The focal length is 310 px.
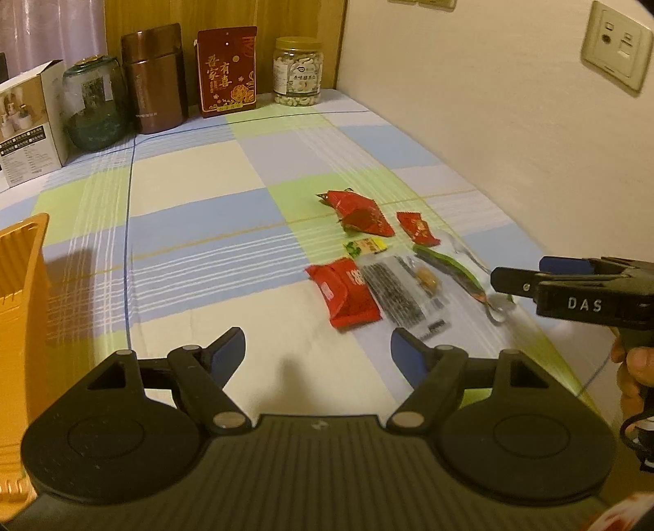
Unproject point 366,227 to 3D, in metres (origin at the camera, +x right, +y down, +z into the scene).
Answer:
(0.050, -0.031, 0.309)

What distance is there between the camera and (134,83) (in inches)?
15.25

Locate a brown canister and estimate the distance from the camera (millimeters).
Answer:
(155, 78), 395 millimeters

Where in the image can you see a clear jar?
(297, 72)

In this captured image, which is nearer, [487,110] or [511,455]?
[511,455]

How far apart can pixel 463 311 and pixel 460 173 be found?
276 millimetres

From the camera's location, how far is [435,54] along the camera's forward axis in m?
0.388

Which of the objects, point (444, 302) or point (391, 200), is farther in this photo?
point (391, 200)

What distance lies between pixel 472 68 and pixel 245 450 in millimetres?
491

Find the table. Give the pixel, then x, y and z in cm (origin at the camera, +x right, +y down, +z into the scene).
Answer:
(196, 172), at (-16.2, -11.4, 37.4)

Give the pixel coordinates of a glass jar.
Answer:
(96, 108)

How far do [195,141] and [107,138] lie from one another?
174 mm

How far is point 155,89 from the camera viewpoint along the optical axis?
16.04 inches

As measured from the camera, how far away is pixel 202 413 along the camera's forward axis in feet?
0.202

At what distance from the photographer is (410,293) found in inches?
9.31

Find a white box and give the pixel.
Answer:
(29, 119)

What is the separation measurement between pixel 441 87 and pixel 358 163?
7.87 inches

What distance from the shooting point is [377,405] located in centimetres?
19.3

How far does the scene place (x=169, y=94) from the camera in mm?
432

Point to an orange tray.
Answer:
[19, 327]

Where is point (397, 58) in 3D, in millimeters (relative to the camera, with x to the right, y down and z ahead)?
(147, -371, 466)

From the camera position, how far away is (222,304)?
242 millimetres

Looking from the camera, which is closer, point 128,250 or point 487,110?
point 128,250
